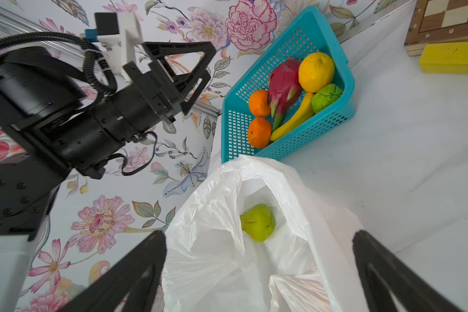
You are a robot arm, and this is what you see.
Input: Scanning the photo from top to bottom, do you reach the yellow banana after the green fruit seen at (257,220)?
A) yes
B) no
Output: B
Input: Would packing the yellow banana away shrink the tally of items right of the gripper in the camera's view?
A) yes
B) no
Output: A
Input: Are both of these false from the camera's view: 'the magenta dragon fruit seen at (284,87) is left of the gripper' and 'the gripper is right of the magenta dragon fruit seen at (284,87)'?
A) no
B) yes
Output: B
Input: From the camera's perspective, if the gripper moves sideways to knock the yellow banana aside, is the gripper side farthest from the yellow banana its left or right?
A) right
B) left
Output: B
